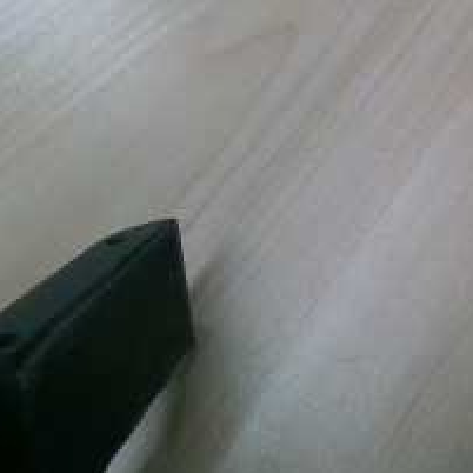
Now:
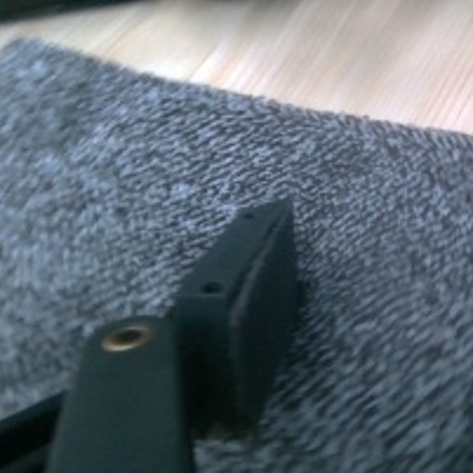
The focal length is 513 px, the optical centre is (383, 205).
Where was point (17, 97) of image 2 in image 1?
out of view
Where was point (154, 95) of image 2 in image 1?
out of view
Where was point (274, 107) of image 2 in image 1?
out of view
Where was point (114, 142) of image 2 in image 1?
out of view
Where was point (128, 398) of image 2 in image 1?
on the gripper
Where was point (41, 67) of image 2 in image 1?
out of view
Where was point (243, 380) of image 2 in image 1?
on the gripper
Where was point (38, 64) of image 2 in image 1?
out of view
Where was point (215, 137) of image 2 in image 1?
out of view
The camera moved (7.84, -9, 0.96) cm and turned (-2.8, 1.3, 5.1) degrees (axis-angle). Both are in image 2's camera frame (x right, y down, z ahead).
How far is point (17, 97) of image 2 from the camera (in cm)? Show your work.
Same point in image 1: out of view, so can't triangulate
Depth by eye ≈ 13.4 cm
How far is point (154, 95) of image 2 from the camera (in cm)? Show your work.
Same point in image 1: out of view, so can't triangulate
Depth by eye ≈ 13.5 cm
